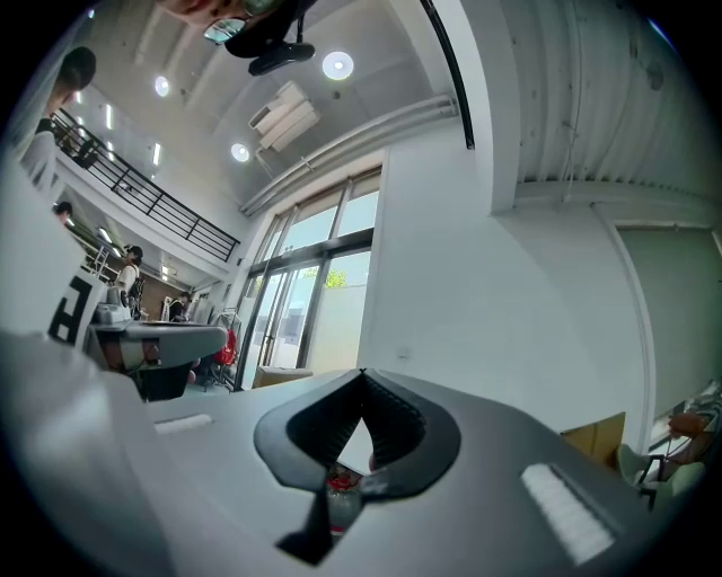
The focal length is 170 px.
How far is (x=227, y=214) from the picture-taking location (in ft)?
14.199

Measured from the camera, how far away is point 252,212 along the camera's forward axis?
477.3 centimetres

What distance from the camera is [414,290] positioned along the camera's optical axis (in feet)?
4.277

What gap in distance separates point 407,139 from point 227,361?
4.806 m

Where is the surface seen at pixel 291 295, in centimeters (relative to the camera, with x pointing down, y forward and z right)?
(16.7, 256.3, -113.0)

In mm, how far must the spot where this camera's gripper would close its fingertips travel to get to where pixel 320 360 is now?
1990

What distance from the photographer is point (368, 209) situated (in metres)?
2.612

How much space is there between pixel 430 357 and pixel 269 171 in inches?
202.11

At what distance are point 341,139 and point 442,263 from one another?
3.118m

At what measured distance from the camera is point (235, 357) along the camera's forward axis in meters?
2.587

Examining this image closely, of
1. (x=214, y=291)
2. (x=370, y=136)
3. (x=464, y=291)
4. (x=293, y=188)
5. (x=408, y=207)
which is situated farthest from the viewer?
(x=214, y=291)

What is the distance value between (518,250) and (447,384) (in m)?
1.081

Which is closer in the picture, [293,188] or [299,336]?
[299,336]

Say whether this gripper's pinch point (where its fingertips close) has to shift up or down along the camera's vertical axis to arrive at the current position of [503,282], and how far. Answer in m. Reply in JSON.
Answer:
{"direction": "up", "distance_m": 0.073}

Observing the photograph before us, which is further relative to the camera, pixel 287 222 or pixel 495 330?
pixel 287 222

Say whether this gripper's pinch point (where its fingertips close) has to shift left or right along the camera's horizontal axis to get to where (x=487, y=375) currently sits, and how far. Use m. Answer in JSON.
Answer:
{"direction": "right", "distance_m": 0.762}

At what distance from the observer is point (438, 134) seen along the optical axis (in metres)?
2.036

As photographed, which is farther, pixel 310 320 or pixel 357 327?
pixel 310 320

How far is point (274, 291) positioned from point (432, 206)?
2.791m

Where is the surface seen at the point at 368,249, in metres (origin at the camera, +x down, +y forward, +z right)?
(-0.461, 2.167, 0.064)

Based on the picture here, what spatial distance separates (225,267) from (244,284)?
1.233m

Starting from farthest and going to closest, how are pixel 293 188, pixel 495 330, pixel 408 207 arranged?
1. pixel 293 188
2. pixel 408 207
3. pixel 495 330

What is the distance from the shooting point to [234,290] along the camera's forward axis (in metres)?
3.447

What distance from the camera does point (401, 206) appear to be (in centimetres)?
174.6

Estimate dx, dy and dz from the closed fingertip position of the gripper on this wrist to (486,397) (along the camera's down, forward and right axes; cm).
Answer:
(61.7, 66.8, 74.3)

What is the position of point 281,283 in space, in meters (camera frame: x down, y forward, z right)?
(-0.032, 2.774, -1.414)

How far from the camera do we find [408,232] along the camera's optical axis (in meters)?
1.553
